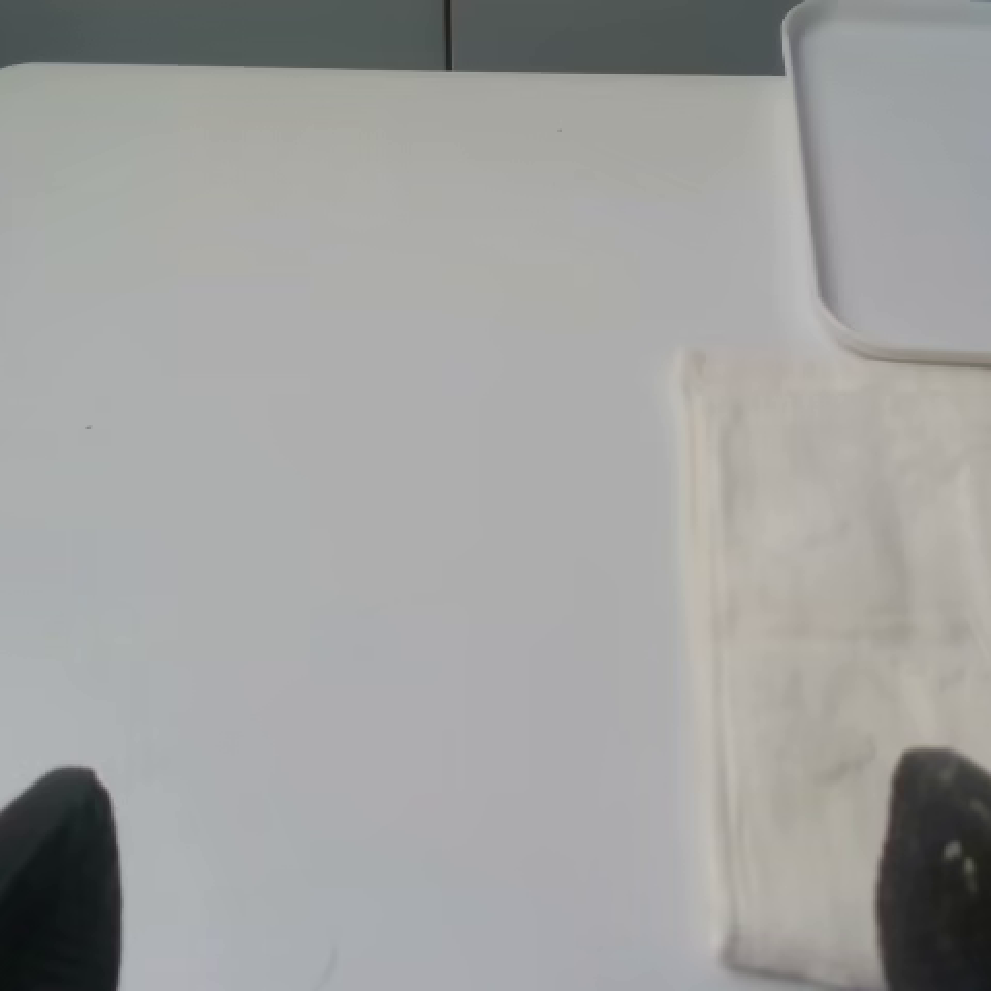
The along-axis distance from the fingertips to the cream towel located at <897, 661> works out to 26.5 centimeters.
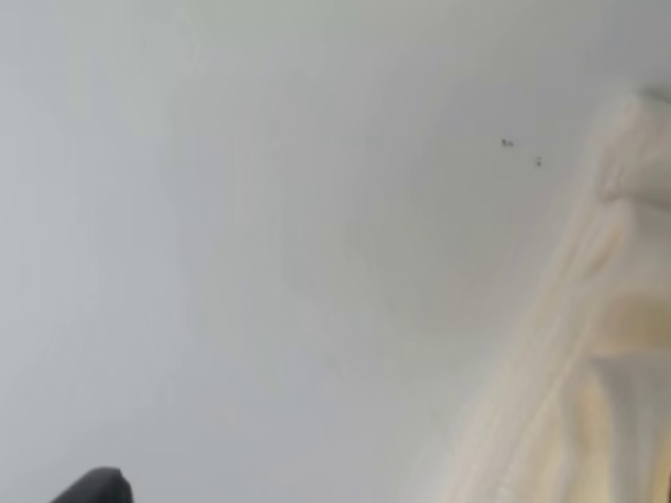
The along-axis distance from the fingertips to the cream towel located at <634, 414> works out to 7.5 centimeters.
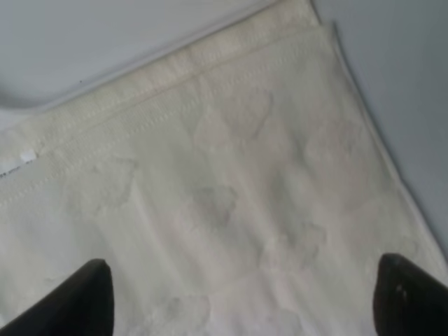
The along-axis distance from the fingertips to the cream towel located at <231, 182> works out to 11.8 centimeters.
